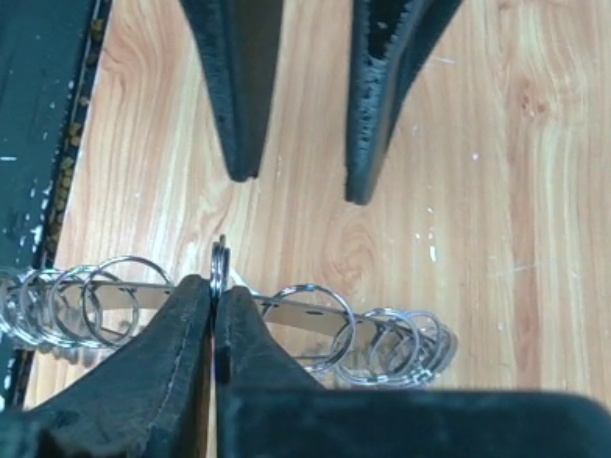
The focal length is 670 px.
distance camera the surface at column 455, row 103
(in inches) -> Its depth is about 16.8 in.
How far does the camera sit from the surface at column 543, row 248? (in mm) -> The depth is 403 mm.
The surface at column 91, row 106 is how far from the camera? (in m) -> I'd say 0.390 m.
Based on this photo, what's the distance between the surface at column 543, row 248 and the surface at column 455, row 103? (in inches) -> Somewhere around 4.1 in.
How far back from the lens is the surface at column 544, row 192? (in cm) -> Roughly 41.6 cm from the viewpoint.
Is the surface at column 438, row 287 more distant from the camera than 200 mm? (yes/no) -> yes
